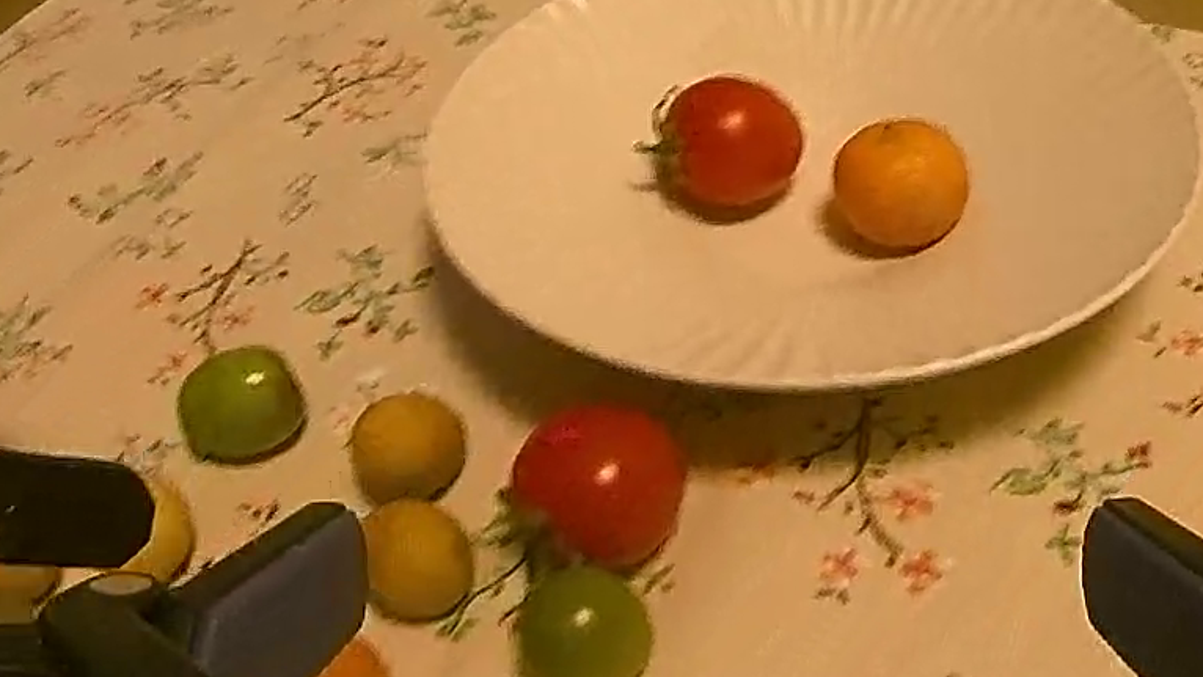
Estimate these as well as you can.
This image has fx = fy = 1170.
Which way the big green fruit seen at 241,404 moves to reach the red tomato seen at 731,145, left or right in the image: right.
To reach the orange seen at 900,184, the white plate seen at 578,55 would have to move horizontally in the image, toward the right.
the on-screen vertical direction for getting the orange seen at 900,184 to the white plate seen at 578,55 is up
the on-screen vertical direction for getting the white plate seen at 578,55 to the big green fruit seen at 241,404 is down
